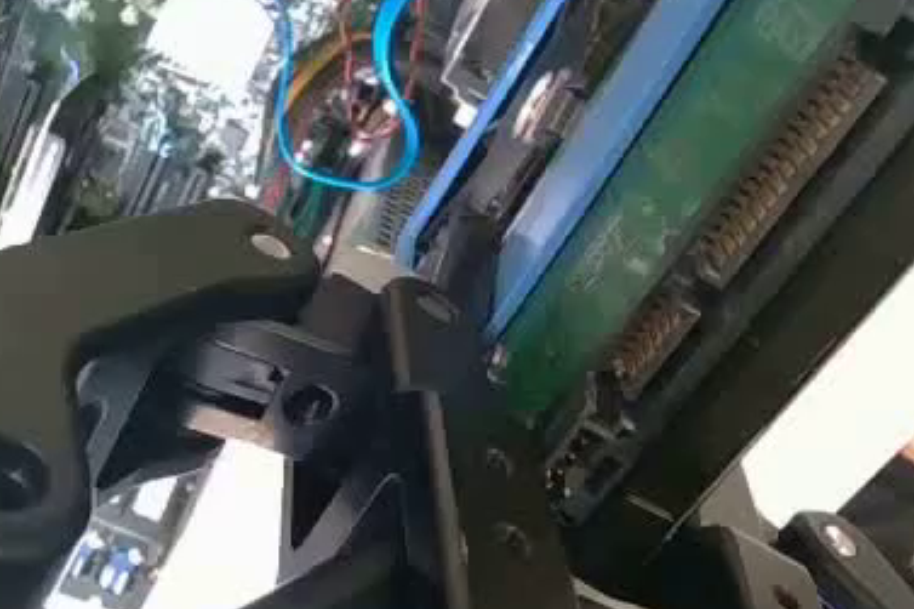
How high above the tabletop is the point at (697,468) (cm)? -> around 34.5 centimetres
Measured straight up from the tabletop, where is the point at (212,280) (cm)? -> around 34.1 centimetres
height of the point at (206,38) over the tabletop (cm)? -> around 0.0 centimetres
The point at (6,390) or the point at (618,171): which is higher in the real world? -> the point at (6,390)
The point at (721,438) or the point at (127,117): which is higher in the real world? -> the point at (721,438)
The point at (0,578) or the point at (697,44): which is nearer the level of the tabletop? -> the point at (697,44)
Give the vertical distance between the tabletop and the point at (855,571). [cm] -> around 34.9 centimetres
